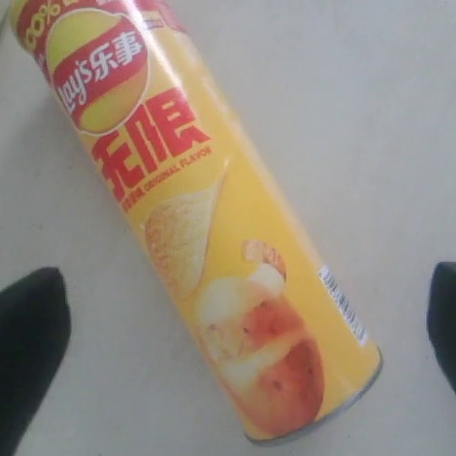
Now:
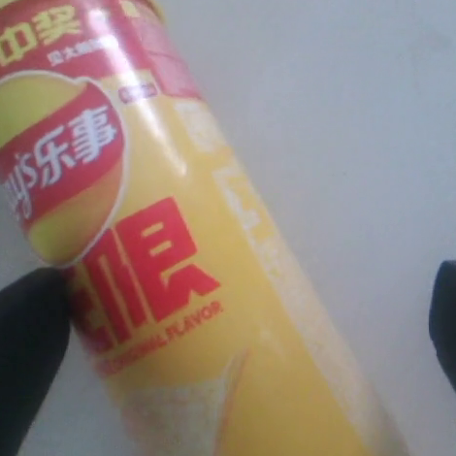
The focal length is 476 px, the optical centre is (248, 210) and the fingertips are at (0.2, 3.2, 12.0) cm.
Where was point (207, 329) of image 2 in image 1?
[203, 161]
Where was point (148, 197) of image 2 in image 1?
[164, 86]
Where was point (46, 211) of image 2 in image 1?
[97, 96]
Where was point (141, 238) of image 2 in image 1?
[161, 109]
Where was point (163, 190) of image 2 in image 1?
[172, 83]
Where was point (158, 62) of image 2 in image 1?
[161, 7]
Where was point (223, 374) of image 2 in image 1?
[214, 185]
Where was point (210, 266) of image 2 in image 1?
[203, 127]
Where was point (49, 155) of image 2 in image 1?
[100, 61]
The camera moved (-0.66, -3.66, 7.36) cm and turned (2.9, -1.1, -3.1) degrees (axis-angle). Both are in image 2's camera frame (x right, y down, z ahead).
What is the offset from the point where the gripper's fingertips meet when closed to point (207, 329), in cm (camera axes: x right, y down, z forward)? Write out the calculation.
Same point in image 1: (203, 161)
Lens distortion: small
With the camera's turn undone = (203, 161) rotated by (-2.9, 1.1, 3.1) degrees = (214, 183)
Disparity in y = 183 - 329 = -146 px
Pixels from centre = 183 - 210 = -27 px
Depth = (focal length × move down - pixels from centre × move ahead) / disparity = (476 × (-3.66) - (-27) × 7.36) / (-146) = (-1742.16 - (-198.72)) / (-146) = -1543.44 / (-146) = 10.6 cm
Right of the camera = (x - centre x) × depth / focal length = (207 - 248) × 10.6 / 476 = -0.9 cm
Down from the camera = (y - centre y) × depth / focal length = (329 - 210) × 10.6 / 476 = 2.6 cm
From the fingertips = (right, down, depth) - fingertips = (-0.9, 2.6, 10.6) - (0.2, 3.2, 12.0) = (-1.1, -0.6, -1.4) cm
Between the fingers? maybe
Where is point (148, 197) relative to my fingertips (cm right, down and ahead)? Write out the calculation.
Same point in image 1: (164, 86)
Lens distortion: small
With the camera's turn undone = (164, 86) rotated by (-2.9, 1.1, 3.1) degrees = (180, 108)
Disparity in y = 108 - 197 = -89 px
Pixels from centre = 108 - 210 = -102 px
Depth = (focal length × move down - pixels from centre × move ahead) / disparity = (476 × (-3.66) - (-102) × 7.36) / (-89) = (-1742.16 - (-750.72)) / (-89) = -991.44 / (-89) = 11.1 cm
Right of the camera = (x - centre x) × depth / focal length = (148 - 248) × 11.1 / 476 = -2.3 cm
Down from the camera = (y - centre y) × depth / focal length = (197 - 210) × 11.1 / 476 = -0.3 cm
From the fingertips = (right, down, depth) - fingertips = (-2.3, -0.3, 11.1) - (0.2, 3.2, 12.0) = (-2.5, -3.5, -0.9) cm
Between the fingers? no
